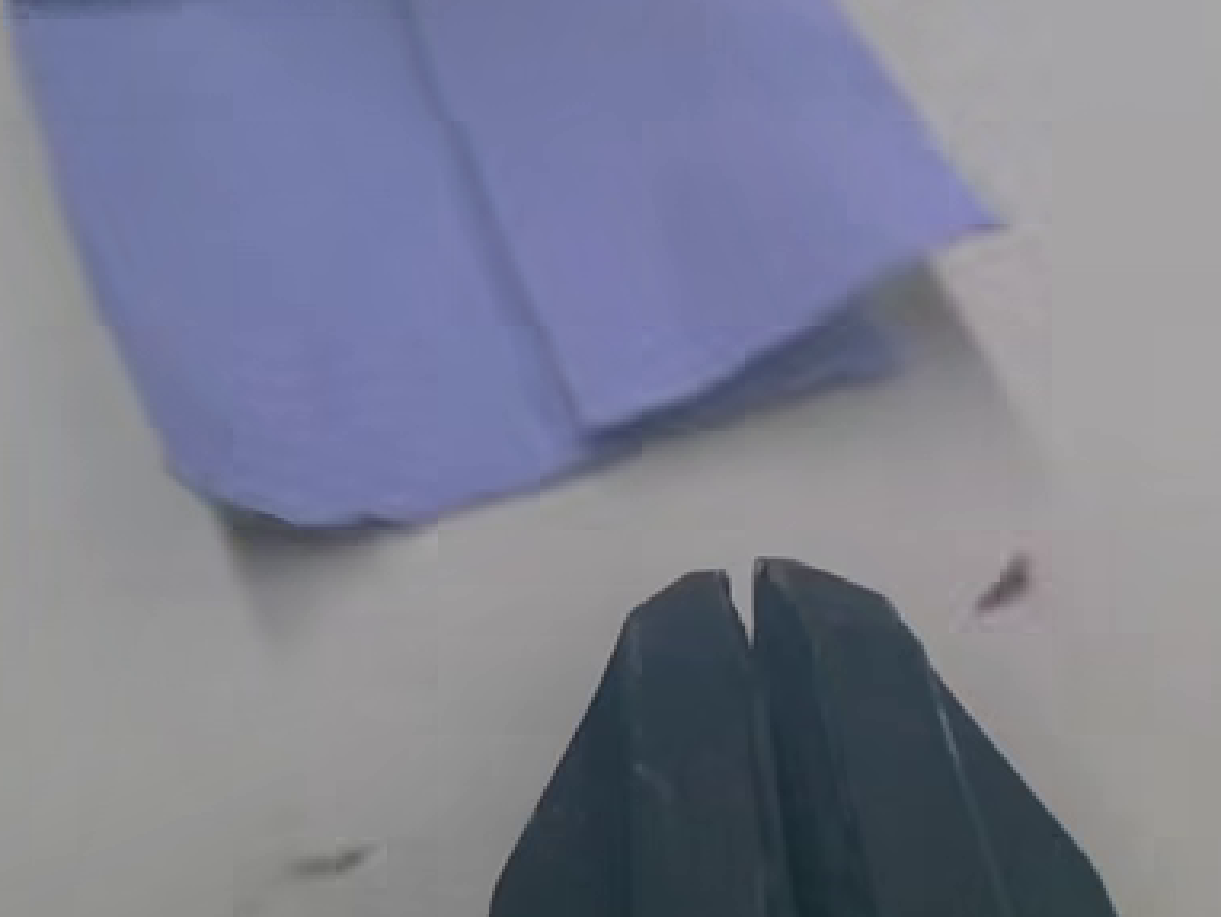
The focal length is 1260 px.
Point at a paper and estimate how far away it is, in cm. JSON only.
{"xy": [474, 193], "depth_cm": 13.1}
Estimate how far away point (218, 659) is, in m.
0.112
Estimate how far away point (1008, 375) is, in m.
0.135
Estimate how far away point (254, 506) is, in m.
0.112
